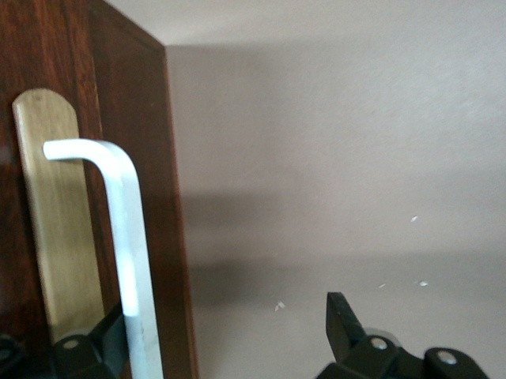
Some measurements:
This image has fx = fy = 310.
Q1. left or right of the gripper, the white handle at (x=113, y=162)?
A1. Going by the photo, left.

